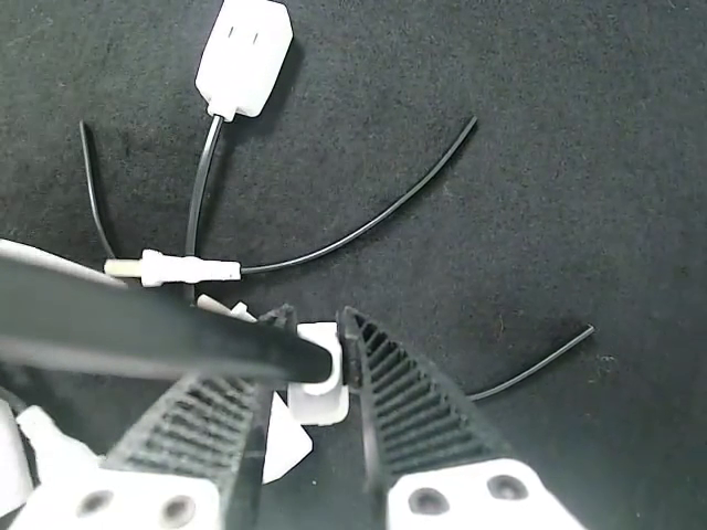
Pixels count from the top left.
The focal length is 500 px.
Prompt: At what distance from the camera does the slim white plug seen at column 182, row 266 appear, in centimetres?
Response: 20.7cm

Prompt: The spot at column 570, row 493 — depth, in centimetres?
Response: 19.5cm

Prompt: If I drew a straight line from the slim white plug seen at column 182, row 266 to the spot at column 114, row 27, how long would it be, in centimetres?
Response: 13.6cm

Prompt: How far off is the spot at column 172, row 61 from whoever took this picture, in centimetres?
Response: 24.5cm

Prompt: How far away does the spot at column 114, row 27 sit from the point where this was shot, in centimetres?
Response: 25.1cm

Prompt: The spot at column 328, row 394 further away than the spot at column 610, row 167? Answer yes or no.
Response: No

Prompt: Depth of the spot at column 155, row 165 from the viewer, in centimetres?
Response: 23.5cm

